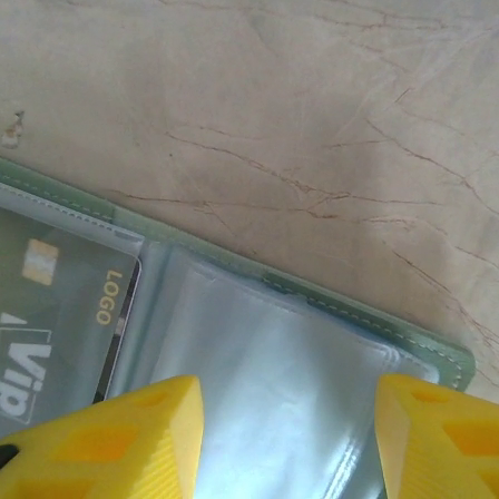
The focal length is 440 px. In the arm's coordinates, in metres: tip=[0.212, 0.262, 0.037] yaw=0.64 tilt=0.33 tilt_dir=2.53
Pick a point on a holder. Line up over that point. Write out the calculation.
Holder: pixel (419, 338)
Going straight down, the gripper lands at: (294, 359)
Error right in the picture ≈ 0.032 m
Error up in the picture ≈ 0.004 m
Picture right, in the arm's axes = (cos(yaw), sin(yaw)) = (cos(0.64), sin(0.64)) = (0.802, 0.597)
Picture up, in the arm's axes = (-sin(yaw), cos(yaw)) = (-0.597, 0.802)
Move = error right × picture right + error up × picture up = 0.032 × (0.802, 0.597) + 0.004 × (-0.597, 0.802) = (0.023, 0.022) m
Target = tip + move = (0.212, 0.262) + (0.023, 0.022) = (0.235, 0.284) m
Distance to move = √(0.023² + 0.022²) = 0.032 m
Lined up before the move (within 0.02 m)? 0.032 ≥ 0.02, so no
